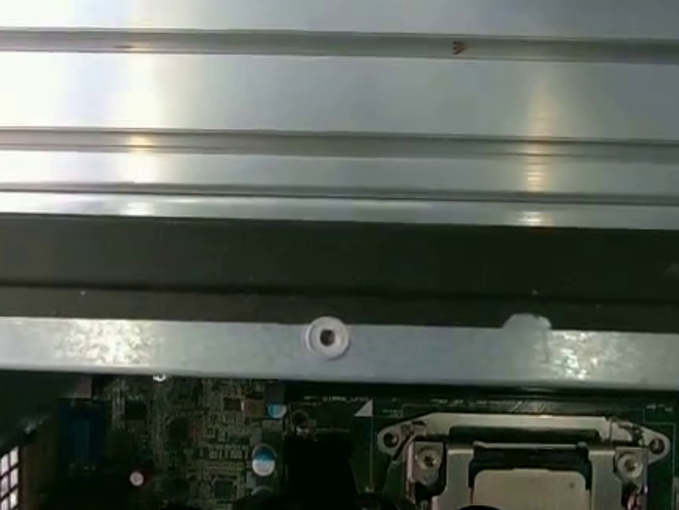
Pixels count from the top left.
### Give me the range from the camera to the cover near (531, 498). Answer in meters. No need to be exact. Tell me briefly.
The cover near (531, 498) has a depth from the camera of 0.22 m.

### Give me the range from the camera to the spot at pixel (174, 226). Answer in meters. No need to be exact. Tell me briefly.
The spot at pixel (174, 226) has a depth from the camera of 0.07 m.

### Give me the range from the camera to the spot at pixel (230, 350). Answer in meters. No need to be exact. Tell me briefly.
The spot at pixel (230, 350) has a depth from the camera of 0.07 m.

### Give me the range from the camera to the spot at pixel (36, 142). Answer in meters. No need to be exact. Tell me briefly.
The spot at pixel (36, 142) has a depth from the camera of 0.23 m.

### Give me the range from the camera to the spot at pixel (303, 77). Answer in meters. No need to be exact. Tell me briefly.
The spot at pixel (303, 77) has a depth from the camera of 0.24 m.

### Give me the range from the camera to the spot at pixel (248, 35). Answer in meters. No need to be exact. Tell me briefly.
The spot at pixel (248, 35) has a depth from the camera of 0.24 m.

